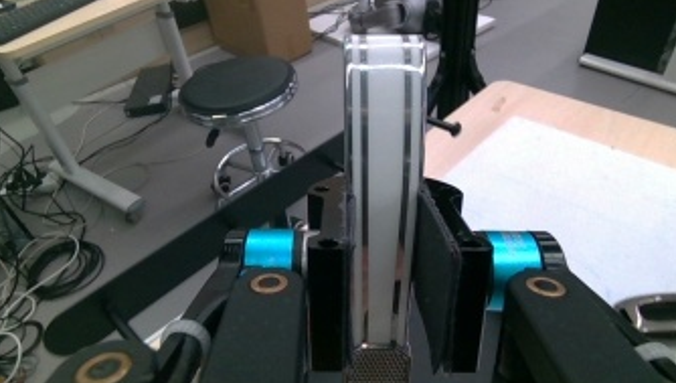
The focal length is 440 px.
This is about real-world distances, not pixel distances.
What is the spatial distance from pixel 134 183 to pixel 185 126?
38.5cm

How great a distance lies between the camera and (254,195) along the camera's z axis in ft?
0.726

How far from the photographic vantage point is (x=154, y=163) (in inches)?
67.24

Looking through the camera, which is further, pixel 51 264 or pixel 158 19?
pixel 158 19

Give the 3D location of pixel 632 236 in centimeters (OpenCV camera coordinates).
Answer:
(28.5, 4.3, 42.2)

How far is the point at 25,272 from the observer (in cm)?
132.3

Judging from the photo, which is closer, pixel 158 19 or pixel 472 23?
pixel 472 23

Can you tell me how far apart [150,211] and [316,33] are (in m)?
1.457

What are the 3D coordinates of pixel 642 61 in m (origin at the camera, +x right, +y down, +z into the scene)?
(1.223, -0.520, 1.753)

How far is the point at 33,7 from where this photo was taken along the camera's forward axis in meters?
1.164

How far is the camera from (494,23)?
2.344 m

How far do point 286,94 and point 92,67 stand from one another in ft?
3.029

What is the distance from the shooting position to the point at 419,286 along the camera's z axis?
9.0cm

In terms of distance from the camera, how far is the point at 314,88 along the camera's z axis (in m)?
2.039

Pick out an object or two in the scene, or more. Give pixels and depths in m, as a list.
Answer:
- silver key fob [377,215]: 0.089 m

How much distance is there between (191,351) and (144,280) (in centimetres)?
15.0

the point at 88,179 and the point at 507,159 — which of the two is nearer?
the point at 507,159

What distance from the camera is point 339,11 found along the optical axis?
8.777 ft
